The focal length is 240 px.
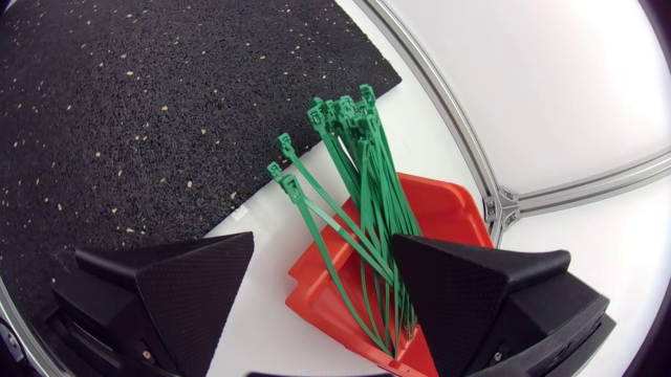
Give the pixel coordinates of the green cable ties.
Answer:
[362,178]

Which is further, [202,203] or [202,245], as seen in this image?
[202,203]

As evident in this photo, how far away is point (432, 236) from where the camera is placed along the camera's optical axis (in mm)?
212

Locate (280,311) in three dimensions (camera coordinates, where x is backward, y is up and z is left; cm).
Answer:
(-19.3, -12.5, 4.2)

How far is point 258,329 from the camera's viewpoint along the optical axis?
0.178 metres

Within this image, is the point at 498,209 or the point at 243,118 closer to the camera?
the point at 243,118

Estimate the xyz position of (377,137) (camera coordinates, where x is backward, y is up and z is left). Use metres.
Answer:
(-0.176, 0.030, -0.039)

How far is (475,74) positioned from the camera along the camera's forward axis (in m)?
0.362

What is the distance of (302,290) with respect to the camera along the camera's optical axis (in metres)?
0.143

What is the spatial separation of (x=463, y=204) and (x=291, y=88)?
0.657 feet

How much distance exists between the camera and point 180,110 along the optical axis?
17.4cm

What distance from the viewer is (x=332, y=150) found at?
161 mm

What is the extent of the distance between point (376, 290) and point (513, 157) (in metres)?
0.421

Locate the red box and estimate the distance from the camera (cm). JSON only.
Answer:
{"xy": [440, 211], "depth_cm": 18.9}

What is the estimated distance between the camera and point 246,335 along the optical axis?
0.171 meters

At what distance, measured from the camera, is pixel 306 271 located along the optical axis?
154 mm

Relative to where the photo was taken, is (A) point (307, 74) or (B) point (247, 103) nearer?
(B) point (247, 103)

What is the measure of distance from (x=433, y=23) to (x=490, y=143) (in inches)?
10.80

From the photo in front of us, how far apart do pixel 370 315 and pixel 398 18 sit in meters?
0.490
